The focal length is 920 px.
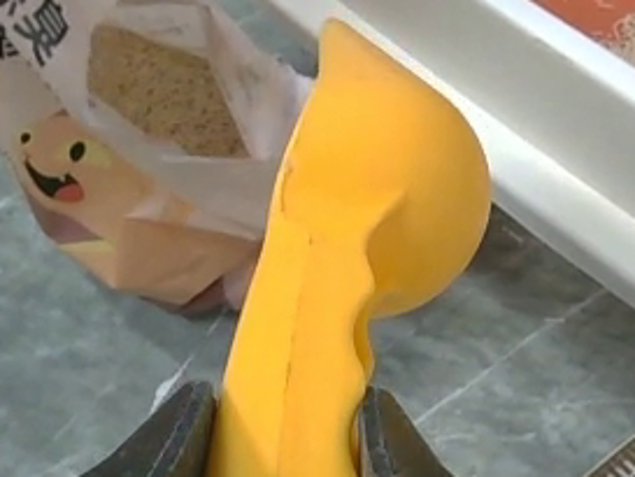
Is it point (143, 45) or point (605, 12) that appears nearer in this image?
point (143, 45)

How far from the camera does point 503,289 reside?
456 millimetres

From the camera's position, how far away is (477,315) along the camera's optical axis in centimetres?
45.3

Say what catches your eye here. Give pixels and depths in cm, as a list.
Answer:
- yellow scoop (370, 203): 18.3 cm

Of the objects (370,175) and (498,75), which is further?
(498,75)

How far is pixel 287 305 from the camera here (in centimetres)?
15.3

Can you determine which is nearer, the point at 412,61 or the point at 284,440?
the point at 284,440

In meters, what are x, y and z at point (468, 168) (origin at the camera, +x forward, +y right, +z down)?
(0.202, 0.033, -0.015)

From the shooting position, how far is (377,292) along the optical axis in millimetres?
183

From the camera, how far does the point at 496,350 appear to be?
0.44 m

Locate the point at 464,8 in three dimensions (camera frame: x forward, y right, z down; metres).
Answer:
(0.341, 0.054, -0.084)

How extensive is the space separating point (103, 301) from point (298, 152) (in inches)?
14.15

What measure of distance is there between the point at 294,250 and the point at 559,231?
201 millimetres

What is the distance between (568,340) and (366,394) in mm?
321

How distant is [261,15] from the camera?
59.6cm

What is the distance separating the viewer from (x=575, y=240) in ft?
1.11

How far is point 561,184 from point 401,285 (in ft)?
0.59

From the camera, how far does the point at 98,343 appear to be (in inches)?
20.14
